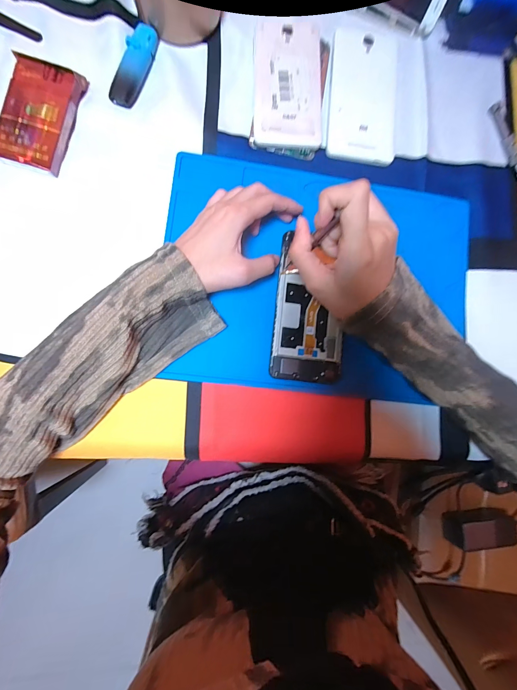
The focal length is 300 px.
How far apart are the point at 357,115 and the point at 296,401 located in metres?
0.32

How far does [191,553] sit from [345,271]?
0.38 m

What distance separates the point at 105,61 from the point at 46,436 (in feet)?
1.20

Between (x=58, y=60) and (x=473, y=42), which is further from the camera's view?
(x=473, y=42)

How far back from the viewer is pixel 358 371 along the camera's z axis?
302 mm

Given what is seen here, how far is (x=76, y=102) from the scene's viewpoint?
29.0 cm

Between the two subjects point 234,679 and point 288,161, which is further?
point 288,161

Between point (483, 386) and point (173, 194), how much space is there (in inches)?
13.33

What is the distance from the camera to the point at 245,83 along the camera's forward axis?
1.030 ft

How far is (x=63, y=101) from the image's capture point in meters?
0.28

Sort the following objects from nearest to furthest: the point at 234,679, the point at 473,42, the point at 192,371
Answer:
the point at 234,679 < the point at 192,371 < the point at 473,42

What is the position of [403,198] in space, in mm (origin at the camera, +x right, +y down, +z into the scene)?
(159, -161, 329)

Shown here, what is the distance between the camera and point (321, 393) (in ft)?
0.98

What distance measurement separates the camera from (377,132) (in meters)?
0.33

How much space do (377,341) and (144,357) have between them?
0.684ft

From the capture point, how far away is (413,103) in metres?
0.34

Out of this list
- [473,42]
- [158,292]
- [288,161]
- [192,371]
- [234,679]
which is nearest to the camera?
[234,679]

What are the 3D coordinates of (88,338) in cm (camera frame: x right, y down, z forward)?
(-13.1, -0.5, 22.9)

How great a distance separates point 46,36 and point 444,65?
1.426ft

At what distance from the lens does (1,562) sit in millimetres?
212

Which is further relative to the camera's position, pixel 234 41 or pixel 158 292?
pixel 234 41

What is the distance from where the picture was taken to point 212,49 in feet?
1.05

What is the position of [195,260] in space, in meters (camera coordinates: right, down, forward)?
(-0.052, -0.070, 0.248)
